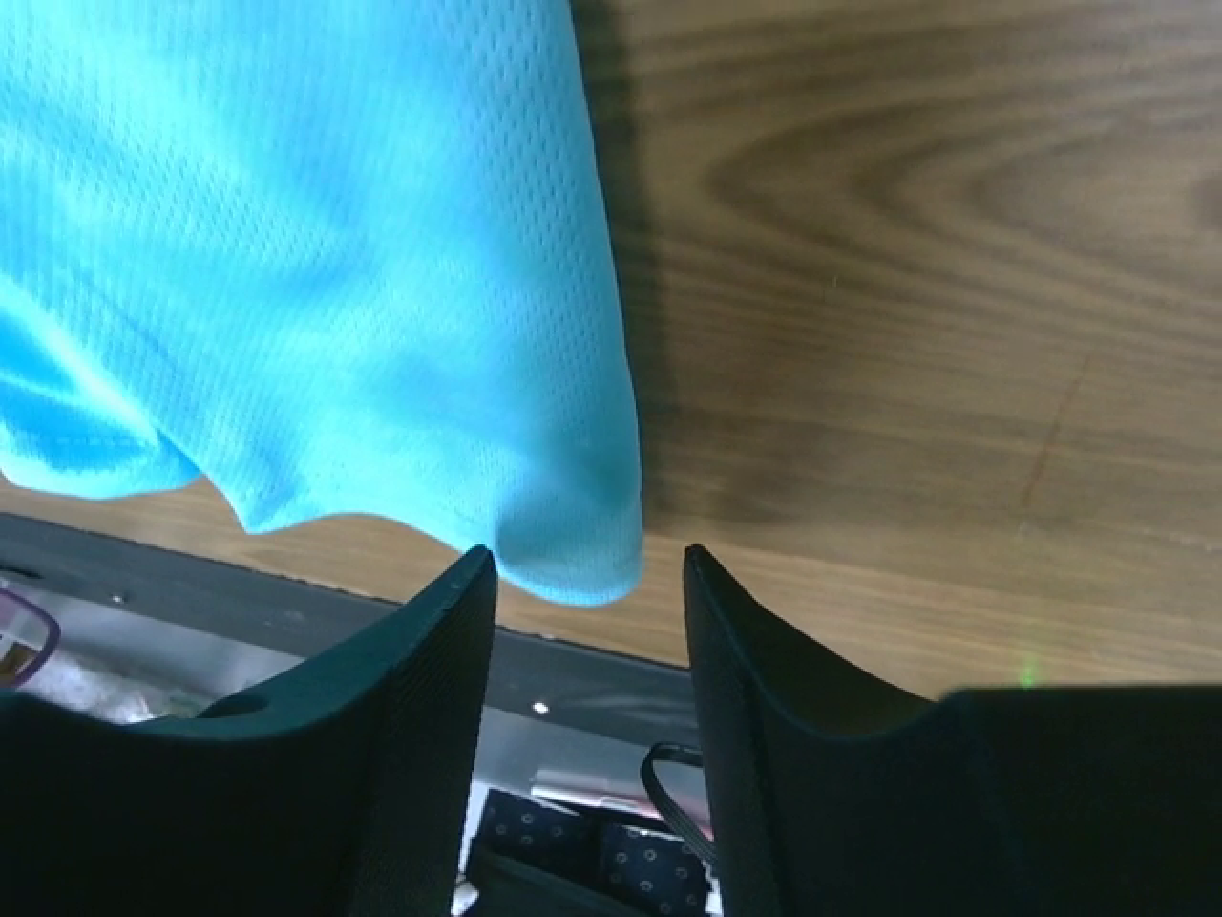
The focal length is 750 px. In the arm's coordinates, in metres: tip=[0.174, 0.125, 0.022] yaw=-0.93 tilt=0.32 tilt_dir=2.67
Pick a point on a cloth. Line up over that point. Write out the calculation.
Cloth: pixel (308, 272)
Going straight down, the gripper lands at: (585, 561)
Gap right in the picture: about -0.042 m
Gap up in the picture: about 0.060 m
Picture right, in the arm's axes = (cos(yaw), sin(yaw)) = (cos(-0.93), sin(-0.93)) = (0.598, -0.802)
Picture up, in the arm's axes = (-sin(yaw), cos(yaw)) = (0.802, 0.598)
Move = gap right * picture right + gap up * picture up = -0.042 * (0.598, -0.802) + 0.060 * (0.802, 0.598) = (0.023, 0.070) m
Target = tip + move = (0.174, 0.125) + (0.023, 0.070) = (0.197, 0.195) m
Length of the move = sqrt(0.023^2 + 0.070^2) = 0.074 m
Lined up before the move (within 0.02 m)? 0.074 >= 0.02, so no
